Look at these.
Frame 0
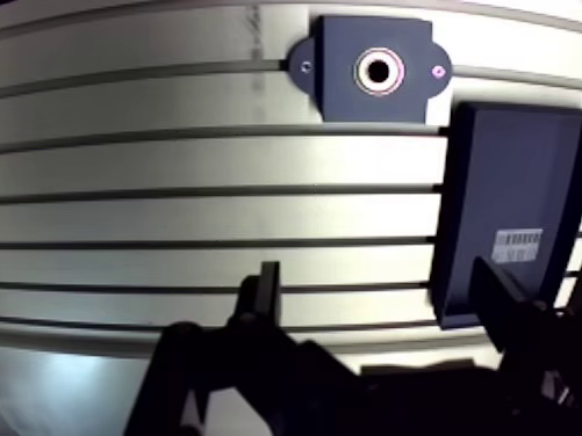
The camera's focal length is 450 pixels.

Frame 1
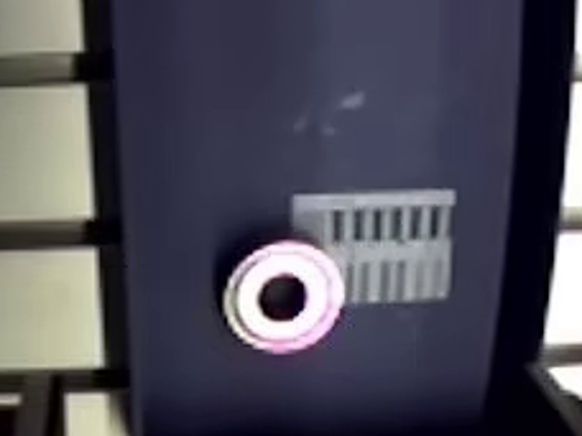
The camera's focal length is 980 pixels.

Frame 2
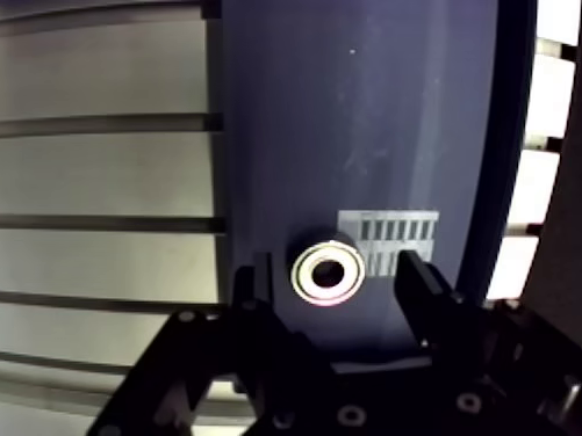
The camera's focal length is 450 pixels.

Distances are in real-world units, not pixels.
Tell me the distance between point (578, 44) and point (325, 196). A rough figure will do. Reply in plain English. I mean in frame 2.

A straight line from point (578, 44) to point (325, 196) would be 157 millimeters long.

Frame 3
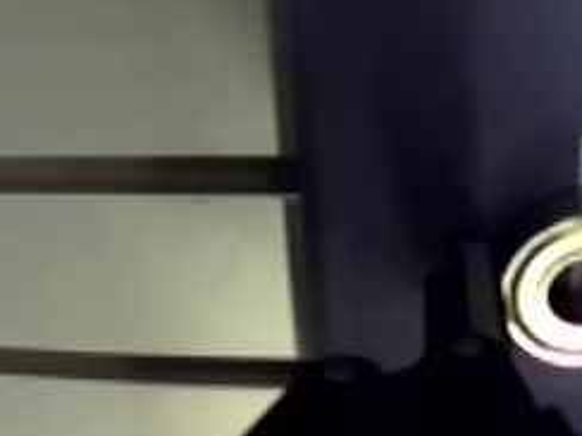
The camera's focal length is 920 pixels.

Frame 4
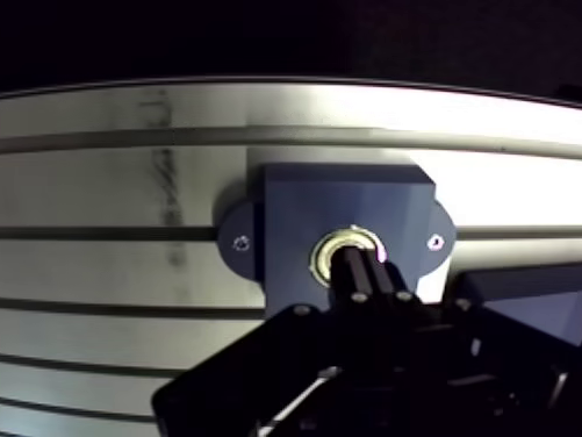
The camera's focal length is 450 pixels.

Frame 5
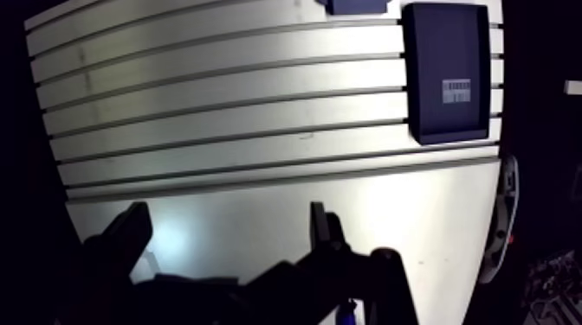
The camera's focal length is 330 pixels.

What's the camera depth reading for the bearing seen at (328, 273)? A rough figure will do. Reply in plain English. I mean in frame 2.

Seen from the camera, the bearing seen at (328, 273) lies at a depth of 214 millimeters.

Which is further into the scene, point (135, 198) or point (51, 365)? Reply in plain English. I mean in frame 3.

Comparing point (51, 365) and point (135, 198), the more distant object is point (51, 365).

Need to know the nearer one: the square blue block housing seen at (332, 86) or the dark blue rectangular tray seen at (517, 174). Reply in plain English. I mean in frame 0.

Depth-wise, of the square blue block housing seen at (332, 86) and the dark blue rectangular tray seen at (517, 174), the nearer is the square blue block housing.

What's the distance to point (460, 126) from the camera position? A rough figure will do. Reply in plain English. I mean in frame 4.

The distance from the camera to point (460, 126) comes out to 202 millimeters.

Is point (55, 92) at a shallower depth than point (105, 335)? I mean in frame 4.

Yes.

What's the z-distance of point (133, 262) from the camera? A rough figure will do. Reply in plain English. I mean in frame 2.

Point (133, 262) has a depth from the camera of 214 millimeters.

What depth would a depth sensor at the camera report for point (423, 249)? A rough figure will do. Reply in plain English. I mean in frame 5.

Looking through the camera, point (423, 249) is about 562 millimeters away.

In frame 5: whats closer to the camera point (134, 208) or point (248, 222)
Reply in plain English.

Out of point (134, 208) and point (248, 222), closest to the camera is point (134, 208).

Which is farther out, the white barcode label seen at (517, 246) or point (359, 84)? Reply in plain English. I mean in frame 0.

Of the two, the white barcode label seen at (517, 246) and point (359, 84), the farther is the white barcode label seen at (517, 246).

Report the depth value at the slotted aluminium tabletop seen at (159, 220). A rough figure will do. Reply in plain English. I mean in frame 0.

From the look of it, the slotted aluminium tabletop seen at (159, 220) is 367 millimeters from the camera.

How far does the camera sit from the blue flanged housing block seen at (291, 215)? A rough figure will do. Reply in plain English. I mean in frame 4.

The blue flanged housing block seen at (291, 215) sits 191 millimeters from the camera.

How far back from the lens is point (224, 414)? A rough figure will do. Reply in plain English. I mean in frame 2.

Point (224, 414) lies at roughly 260 millimeters from the camera.

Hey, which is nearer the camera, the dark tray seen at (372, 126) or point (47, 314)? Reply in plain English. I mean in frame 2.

The dark tray seen at (372, 126) and point (47, 314) differ in depth, and the closer of them is the dark tray seen at (372, 126).

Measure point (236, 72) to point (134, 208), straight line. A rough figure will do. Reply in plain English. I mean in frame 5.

Point (236, 72) and point (134, 208) sit about 340 millimeters from each other.

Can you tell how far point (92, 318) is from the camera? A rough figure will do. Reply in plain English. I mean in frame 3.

Point (92, 318) lies at roughly 203 millimeters from the camera.

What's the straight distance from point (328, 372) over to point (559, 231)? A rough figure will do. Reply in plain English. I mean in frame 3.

Point (559, 231) lies at a distance from point (328, 372) of about 60 millimeters.

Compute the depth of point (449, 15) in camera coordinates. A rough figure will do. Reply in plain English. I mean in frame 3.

The photo places point (449, 15) at a depth of 155 millimeters.

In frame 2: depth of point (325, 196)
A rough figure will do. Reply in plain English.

The camera is separated from point (325, 196) by 200 millimeters.

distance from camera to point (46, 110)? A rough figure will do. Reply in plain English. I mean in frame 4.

The distance from the camera to point (46, 110) comes out to 185 millimeters.

